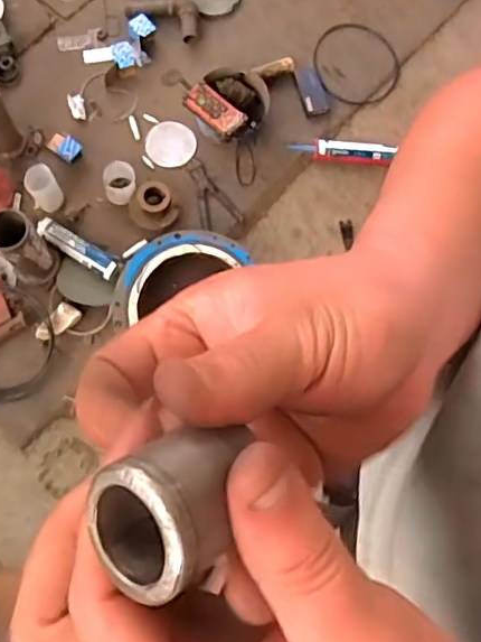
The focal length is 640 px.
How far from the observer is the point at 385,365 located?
234mm

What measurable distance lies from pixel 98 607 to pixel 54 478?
1376 millimetres

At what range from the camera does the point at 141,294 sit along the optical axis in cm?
147.0

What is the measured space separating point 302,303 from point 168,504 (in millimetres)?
90

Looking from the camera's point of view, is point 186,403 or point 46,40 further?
point 46,40

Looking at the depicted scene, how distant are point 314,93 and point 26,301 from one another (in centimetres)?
98.7

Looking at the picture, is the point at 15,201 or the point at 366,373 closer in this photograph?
the point at 366,373

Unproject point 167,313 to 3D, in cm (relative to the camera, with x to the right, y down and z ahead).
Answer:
(-3.0, -0.5, 25.4)

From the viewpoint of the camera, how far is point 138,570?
0.612 feet

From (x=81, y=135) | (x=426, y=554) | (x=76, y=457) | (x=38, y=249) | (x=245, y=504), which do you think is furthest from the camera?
(x=81, y=135)

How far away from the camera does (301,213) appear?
165.4cm

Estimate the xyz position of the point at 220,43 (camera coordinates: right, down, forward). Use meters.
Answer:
(-0.060, -0.848, 1.817)

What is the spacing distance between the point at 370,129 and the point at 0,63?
1096 millimetres

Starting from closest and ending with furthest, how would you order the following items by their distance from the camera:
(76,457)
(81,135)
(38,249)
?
(38,249) < (76,457) < (81,135)

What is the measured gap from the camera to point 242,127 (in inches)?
62.18

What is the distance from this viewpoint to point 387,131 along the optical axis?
1.786 meters

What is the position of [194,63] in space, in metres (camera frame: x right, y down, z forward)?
(-0.140, -0.775, 1.794)

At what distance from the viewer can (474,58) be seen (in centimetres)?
185.5

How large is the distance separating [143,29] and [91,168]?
462 mm

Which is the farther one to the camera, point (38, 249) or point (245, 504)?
point (38, 249)

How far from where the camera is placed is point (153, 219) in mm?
1555

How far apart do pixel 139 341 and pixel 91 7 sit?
6.187 ft

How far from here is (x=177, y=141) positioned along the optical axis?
1678 mm
